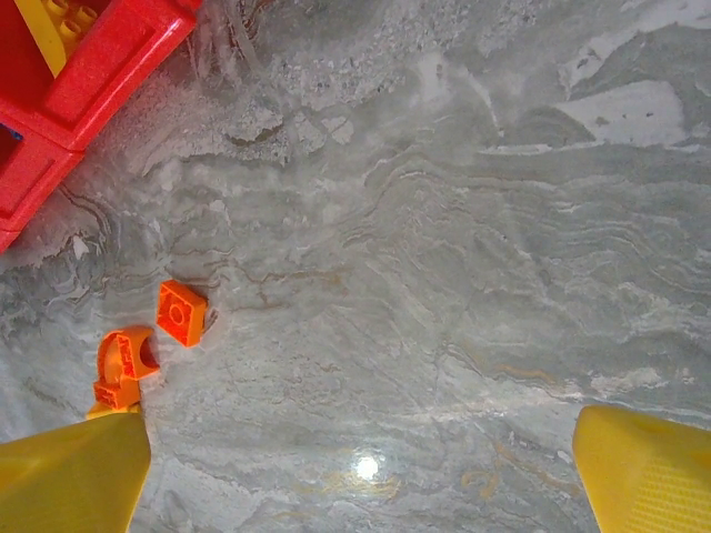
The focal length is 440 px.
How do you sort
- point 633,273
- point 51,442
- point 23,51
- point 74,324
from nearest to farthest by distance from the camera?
point 51,442
point 633,273
point 23,51
point 74,324

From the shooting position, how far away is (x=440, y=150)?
0.17 m

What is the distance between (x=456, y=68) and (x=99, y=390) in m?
0.33

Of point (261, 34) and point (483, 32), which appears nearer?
point (483, 32)

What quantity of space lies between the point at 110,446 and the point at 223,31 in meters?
0.20

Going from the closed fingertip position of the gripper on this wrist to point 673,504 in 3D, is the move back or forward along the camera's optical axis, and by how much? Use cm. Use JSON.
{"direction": "back", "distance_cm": 2.7}

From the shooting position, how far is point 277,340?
242 millimetres

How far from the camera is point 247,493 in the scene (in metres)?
0.29

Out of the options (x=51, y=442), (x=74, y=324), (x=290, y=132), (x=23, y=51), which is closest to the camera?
(x=51, y=442)

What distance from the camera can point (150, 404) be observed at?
1.080ft

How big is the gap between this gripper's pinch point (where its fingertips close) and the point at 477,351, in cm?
10.1

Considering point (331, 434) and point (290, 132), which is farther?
point (331, 434)

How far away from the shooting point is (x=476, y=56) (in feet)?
0.52

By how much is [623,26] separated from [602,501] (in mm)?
135

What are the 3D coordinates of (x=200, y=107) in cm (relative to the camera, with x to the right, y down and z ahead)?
(-8.5, -8.7, 23.6)

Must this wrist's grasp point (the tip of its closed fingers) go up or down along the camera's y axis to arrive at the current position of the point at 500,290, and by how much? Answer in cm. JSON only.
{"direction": "up", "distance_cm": 2.6}

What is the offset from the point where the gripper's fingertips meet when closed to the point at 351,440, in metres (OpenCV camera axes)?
(-0.004, 0.057, 0.136)

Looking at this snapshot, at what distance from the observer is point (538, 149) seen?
0.504ft

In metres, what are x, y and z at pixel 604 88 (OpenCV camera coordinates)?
(0.081, -0.058, 0.140)

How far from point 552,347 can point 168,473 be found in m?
0.31

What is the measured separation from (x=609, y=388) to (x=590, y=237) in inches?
2.23

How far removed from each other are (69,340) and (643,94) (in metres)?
0.44

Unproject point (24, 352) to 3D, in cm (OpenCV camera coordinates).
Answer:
(-33.7, 8.7, 43.6)

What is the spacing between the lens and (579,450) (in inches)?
3.67

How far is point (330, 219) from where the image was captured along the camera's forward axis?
8.13 inches

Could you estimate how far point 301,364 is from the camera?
23.7 centimetres

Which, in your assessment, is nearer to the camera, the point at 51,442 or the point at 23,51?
the point at 51,442
